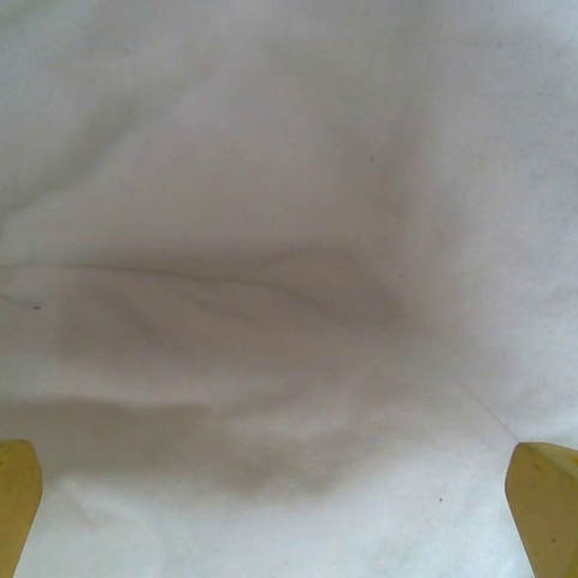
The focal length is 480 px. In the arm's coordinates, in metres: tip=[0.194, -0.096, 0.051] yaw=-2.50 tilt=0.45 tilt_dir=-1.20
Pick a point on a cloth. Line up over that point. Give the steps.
Cloth: at (275, 259)
Spot straight below the gripper: (252, 408)
Offset right in the picture ≈ 0.007 m
Offset up in the picture ≈ 0.042 m
Picture right, in the arm's axes = (cos(yaw), sin(yaw)) = (cos(-2.50), sin(-2.50)) = (-0.801, -0.598)
Picture up, in the arm's axes = (-sin(yaw), cos(yaw)) = (0.598, -0.801)
Move = offset right * picture right + offset up * picture up = 0.007 * (-0.801, -0.598) + 0.042 * (0.598, -0.801) = (0.020, -0.038) m
New position = tip + move = (0.194, -0.096) + (0.020, -0.038) = (0.214, -0.134) m
Length of the move = sqrt(0.020^2 + (-0.038)^2) = 0.043 m
Lined up before moving (within 0.02 m)? 0.043 >= 0.02, so no
